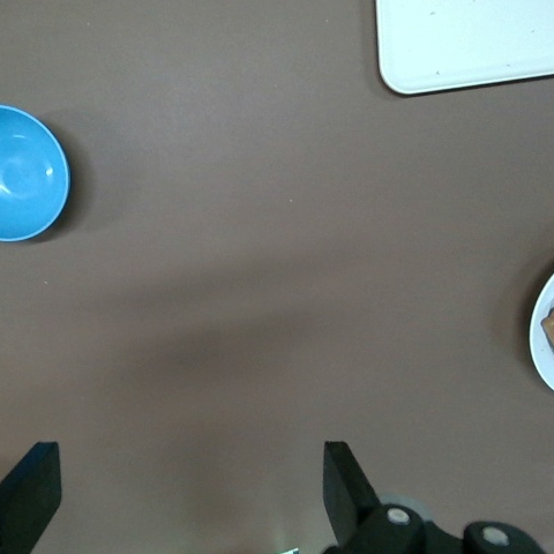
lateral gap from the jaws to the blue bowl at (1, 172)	9.2 inches left
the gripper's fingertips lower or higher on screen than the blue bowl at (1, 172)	lower
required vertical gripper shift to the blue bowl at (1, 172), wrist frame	6.1 inches up
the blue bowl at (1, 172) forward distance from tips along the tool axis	13.4 inches
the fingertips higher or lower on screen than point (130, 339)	lower
